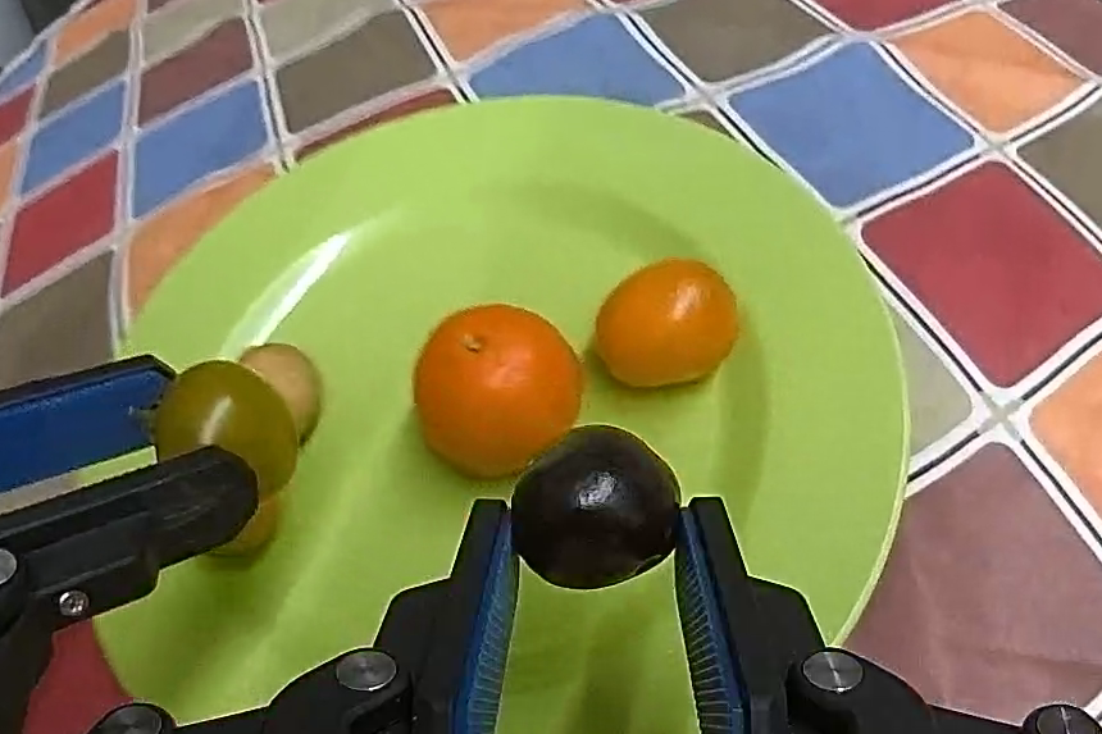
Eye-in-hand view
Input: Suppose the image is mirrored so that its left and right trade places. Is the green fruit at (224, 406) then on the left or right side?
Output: right
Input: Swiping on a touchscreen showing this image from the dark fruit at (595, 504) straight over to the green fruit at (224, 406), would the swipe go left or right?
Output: left
